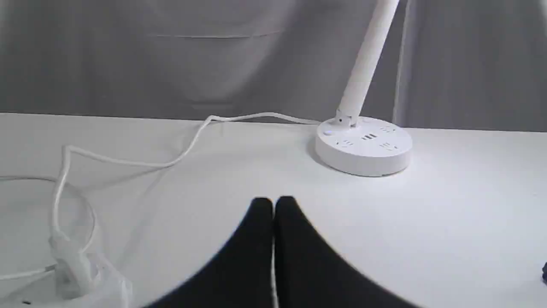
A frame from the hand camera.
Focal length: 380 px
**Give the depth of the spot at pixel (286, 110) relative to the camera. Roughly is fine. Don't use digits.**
one hundred fifty-nine centimetres

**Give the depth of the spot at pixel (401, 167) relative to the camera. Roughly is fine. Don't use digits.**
fifty-six centimetres

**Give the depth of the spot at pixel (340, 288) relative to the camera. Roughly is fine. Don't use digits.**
seven centimetres

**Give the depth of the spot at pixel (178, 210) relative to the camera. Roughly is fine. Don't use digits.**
forty-seven centimetres

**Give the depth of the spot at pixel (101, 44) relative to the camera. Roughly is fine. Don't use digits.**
one hundred fifty-three centimetres

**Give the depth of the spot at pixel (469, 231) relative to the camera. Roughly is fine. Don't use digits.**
forty-four centimetres

